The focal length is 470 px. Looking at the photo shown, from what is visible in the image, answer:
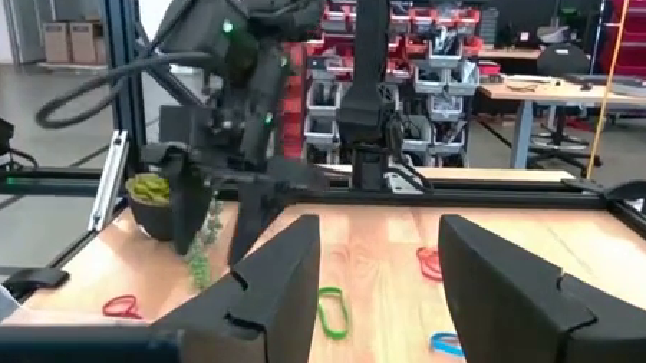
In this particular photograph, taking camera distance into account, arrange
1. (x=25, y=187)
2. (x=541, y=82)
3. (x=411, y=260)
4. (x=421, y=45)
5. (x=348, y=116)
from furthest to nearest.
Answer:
(x=541, y=82)
(x=421, y=45)
(x=25, y=187)
(x=348, y=116)
(x=411, y=260)

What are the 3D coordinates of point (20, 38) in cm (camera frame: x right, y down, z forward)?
(-313.7, -149.3, 476.9)

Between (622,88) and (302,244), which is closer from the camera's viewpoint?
(302,244)

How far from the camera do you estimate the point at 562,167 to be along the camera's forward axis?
3.115m

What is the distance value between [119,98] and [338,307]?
16.94 inches

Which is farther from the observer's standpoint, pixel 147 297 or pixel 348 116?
pixel 348 116

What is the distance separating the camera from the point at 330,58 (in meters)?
2.204

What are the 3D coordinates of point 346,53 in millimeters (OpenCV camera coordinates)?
(117, -630, 2255)

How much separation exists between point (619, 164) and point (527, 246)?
10.431ft

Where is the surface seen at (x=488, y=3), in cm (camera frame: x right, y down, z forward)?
(74.3, -79.8, 201.7)

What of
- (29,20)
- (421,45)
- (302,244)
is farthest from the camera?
(29,20)

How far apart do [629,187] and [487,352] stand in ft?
2.392

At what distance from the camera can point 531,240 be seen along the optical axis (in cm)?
59.8

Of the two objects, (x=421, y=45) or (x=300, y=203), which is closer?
(x=300, y=203)

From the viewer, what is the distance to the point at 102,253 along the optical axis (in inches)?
21.93

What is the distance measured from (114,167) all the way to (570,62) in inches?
120.97

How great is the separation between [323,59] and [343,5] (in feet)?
0.883

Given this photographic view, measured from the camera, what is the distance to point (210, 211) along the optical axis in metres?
0.592

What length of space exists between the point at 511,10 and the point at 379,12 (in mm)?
3492

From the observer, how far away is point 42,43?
4.952m

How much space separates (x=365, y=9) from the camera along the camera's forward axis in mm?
617

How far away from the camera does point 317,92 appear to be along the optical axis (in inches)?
87.15

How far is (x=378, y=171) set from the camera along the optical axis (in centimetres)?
70.0
